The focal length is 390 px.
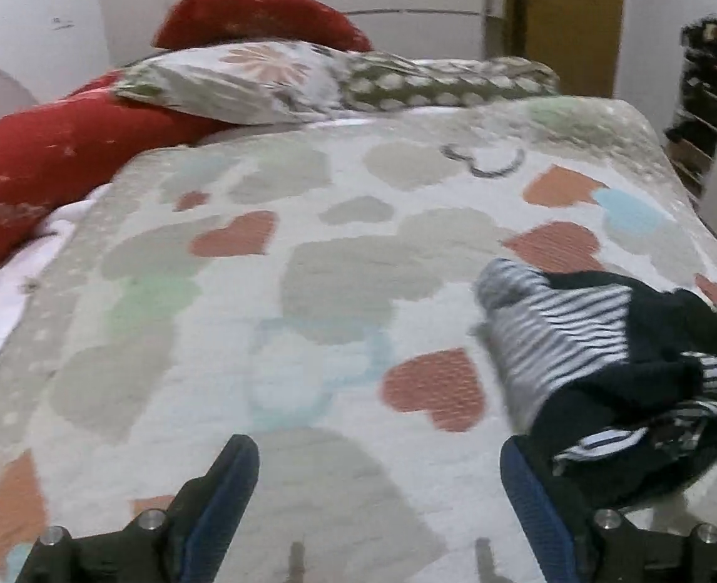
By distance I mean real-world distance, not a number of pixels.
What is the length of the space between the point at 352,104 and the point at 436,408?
0.621 metres

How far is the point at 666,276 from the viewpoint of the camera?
0.882 ft

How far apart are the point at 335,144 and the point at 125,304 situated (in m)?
0.344

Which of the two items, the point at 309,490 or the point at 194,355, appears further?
the point at 194,355

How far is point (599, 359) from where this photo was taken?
151mm

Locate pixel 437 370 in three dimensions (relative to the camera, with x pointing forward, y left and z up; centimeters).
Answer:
(22.5, -4.7, -4.7)

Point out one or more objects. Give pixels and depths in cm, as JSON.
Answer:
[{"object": "heart-patterned bedspread", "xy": [271, 304], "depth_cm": 28.2}, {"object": "pants", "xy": [621, 366], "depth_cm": 14.3}]

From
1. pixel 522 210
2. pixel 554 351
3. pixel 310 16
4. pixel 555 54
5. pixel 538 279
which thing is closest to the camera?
pixel 554 351

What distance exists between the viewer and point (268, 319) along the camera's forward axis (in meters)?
0.271

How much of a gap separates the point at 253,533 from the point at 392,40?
85.54 inches

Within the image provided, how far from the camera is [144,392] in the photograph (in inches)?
9.07

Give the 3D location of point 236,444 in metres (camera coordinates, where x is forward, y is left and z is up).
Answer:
(0.101, 0.036, -0.043)

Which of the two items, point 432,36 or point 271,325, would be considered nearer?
point 271,325

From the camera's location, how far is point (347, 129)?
0.579m

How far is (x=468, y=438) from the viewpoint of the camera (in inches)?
7.47

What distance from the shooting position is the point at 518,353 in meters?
0.191

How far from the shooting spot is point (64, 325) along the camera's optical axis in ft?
0.968

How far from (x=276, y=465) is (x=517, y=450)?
137mm
